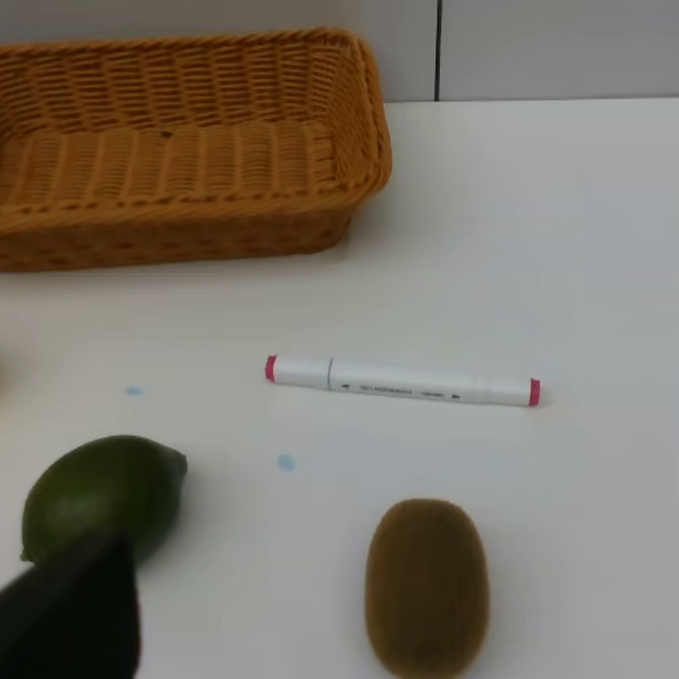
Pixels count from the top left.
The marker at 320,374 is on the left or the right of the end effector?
left
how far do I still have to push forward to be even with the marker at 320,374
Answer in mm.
around 336 millimeters
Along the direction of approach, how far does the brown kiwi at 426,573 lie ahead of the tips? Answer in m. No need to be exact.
around 0.20 meters
